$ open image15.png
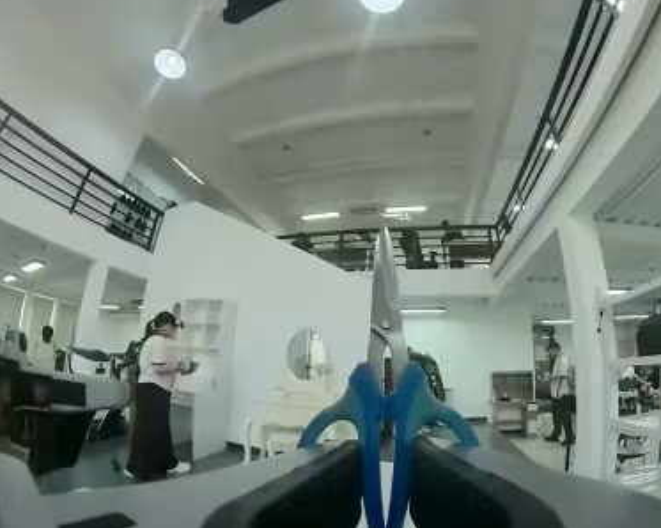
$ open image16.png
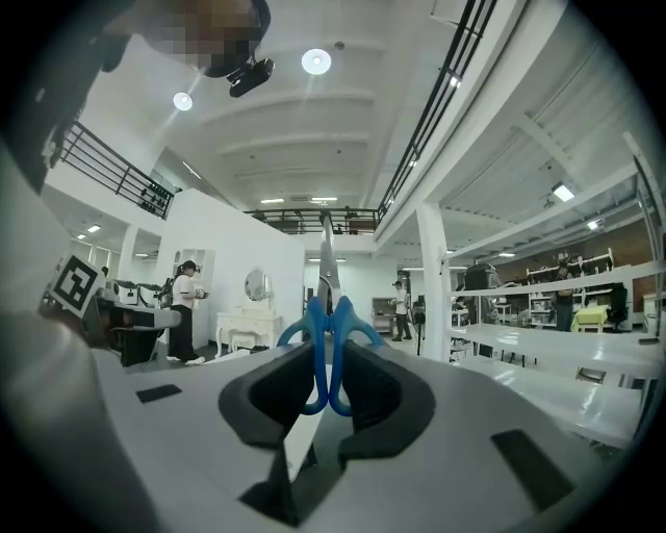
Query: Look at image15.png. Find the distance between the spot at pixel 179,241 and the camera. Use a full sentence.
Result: Measured from the camera, the spot at pixel 179,241 is 14.3 ft away.
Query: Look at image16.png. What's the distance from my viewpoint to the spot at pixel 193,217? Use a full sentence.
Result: The z-distance from the camera to the spot at pixel 193,217 is 9.7 ft.
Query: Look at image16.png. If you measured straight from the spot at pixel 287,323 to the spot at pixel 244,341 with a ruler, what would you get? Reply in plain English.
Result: Straight-line distance, the spot at pixel 287,323 to the spot at pixel 244,341: 2.6 ft.
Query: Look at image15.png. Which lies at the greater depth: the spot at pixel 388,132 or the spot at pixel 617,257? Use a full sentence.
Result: As for the spot at pixel 388,132 and the spot at pixel 617,257, the farther away is the spot at pixel 388,132.
